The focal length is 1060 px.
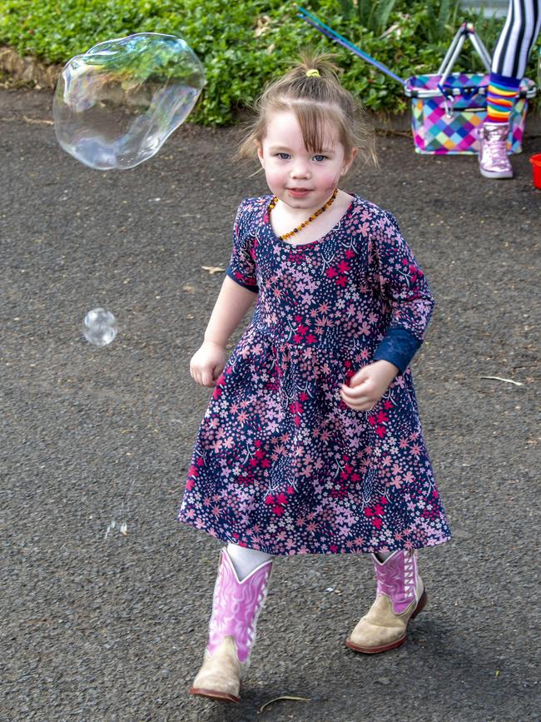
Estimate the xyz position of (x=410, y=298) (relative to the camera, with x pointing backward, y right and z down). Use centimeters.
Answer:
(-232, 31, -14)

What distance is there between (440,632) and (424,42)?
4815 mm

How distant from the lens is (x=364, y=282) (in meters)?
2.36

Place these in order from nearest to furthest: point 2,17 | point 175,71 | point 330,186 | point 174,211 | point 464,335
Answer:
1. point 330,186
2. point 175,71
3. point 464,335
4. point 174,211
5. point 2,17

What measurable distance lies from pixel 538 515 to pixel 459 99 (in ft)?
11.0

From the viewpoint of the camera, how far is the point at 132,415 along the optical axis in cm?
376

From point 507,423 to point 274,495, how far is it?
4.66 feet

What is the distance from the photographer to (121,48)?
11.5 ft

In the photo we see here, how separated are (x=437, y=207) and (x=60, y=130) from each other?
2515mm

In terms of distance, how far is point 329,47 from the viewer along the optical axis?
6.71 metres

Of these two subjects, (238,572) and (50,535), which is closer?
(238,572)

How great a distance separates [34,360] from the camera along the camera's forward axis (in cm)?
417

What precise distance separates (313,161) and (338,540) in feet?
2.86

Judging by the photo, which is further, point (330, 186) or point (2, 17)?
point (2, 17)

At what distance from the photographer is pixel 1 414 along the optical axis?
150 inches

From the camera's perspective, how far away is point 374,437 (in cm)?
241

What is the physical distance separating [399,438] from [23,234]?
343cm

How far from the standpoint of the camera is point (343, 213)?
2.35 metres

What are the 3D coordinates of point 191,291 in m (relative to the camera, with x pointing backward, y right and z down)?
(-4.68, -0.35, -0.30)

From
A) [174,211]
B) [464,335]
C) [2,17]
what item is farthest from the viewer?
[2,17]

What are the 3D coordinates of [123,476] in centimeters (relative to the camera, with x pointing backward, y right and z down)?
(-339, -47, 37)

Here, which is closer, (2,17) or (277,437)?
(277,437)

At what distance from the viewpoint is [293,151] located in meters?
2.27
